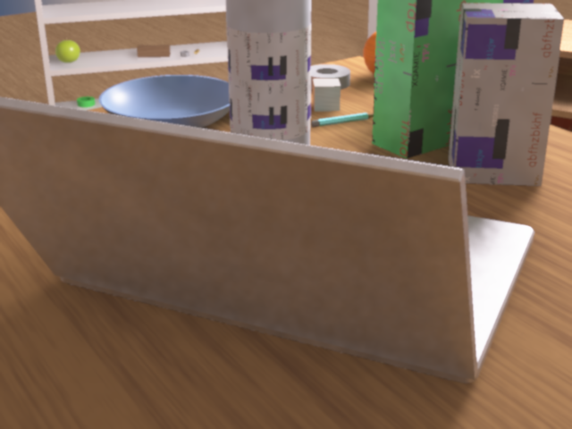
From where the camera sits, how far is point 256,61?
2.815 ft

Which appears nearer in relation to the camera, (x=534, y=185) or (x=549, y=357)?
(x=549, y=357)

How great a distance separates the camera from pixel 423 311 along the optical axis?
20.67 inches

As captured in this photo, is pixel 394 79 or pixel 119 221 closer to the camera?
pixel 119 221

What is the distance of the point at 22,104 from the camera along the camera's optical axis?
0.508 meters

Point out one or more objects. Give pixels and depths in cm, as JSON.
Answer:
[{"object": "laptop", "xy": [264, 234], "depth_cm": 52.0}, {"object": "box", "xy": [504, 91], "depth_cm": 84.2}]

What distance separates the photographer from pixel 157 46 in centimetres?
258.6

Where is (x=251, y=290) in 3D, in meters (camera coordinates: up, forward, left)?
(-0.053, 0.592, 0.024)

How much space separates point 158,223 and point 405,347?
186mm

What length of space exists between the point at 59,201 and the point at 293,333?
0.194 m

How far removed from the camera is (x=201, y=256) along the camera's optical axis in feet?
1.895

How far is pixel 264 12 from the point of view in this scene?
0.835m

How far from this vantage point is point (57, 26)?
195.18 inches

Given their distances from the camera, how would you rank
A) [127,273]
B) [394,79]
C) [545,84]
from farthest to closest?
[394,79]
[545,84]
[127,273]

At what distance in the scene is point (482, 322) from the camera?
0.632 metres

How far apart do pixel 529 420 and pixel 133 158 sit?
303 mm

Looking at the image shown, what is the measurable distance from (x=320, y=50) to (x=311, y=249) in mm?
4019

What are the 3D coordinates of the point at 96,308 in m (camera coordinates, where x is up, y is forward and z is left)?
(-0.075, 0.675, 0.151)
